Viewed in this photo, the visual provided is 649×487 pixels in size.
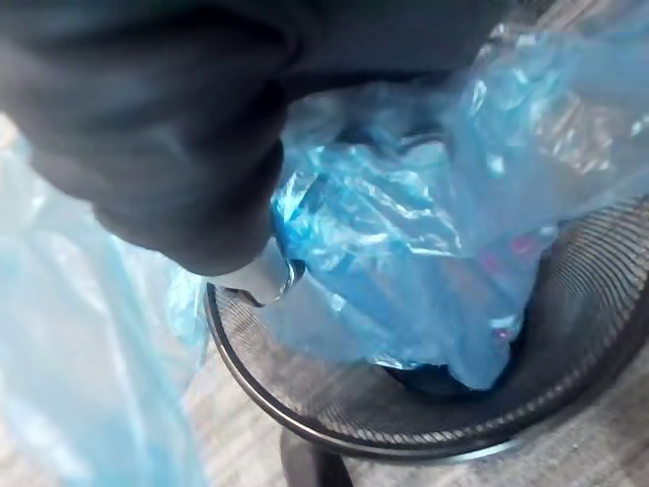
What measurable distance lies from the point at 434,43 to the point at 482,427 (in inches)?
7.42

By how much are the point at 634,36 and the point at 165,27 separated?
0.167m

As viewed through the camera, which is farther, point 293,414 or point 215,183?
point 293,414

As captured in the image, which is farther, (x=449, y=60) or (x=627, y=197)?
(x=627, y=197)

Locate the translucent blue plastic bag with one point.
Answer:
(385, 255)

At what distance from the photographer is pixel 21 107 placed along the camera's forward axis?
0.041 meters

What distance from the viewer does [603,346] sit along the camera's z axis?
16.1 centimetres

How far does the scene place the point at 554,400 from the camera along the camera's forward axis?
6.28 inches

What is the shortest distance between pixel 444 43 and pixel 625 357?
18.1cm

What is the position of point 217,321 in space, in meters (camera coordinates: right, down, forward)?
(-0.076, 0.051, 0.232)

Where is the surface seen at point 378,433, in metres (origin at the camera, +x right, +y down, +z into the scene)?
(0.038, 0.112, 0.191)

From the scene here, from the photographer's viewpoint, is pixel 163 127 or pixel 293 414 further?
pixel 293 414

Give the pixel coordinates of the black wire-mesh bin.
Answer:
(406, 431)

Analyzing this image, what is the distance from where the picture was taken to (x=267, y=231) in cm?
7.9

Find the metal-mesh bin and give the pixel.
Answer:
(335, 431)

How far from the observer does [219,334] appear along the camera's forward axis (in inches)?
8.67

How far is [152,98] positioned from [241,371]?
20.1 cm

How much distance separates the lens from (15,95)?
0.039m

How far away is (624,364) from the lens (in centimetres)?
15.2

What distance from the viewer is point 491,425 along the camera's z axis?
168 millimetres
